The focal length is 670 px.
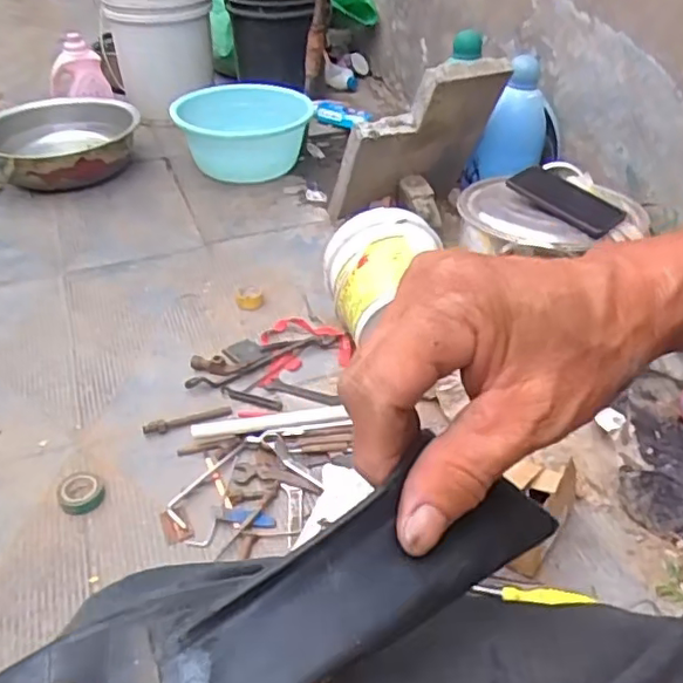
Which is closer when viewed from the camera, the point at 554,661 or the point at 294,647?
the point at 294,647

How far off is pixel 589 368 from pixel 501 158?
132.9cm

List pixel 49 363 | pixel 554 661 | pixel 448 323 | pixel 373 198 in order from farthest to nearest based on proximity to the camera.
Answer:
pixel 373 198 → pixel 49 363 → pixel 554 661 → pixel 448 323

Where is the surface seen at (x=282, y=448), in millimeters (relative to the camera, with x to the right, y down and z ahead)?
(-82, 148, 936)

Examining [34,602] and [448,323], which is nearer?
[448,323]

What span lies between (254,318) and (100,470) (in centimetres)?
40.6

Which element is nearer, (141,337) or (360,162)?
(141,337)

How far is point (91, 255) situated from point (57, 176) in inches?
10.29

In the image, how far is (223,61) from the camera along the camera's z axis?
1.979 meters

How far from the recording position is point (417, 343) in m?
0.205

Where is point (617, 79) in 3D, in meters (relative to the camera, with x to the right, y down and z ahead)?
(0.521, -0.495, 1.238)

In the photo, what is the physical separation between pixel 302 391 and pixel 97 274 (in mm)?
513

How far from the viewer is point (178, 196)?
1500 mm

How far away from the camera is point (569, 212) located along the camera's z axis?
3.116ft

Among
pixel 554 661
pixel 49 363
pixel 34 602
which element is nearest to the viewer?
pixel 554 661

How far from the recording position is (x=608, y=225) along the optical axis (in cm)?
92.1

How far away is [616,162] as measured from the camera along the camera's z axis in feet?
4.263

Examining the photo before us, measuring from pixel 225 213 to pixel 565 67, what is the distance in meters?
0.780

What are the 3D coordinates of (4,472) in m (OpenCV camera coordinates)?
(-0.455, 0.176, 0.904)

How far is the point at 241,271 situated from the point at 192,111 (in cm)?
44.8

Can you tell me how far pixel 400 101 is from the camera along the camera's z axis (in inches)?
81.89

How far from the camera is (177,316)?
118.1 centimetres

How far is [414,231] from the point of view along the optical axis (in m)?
1.065
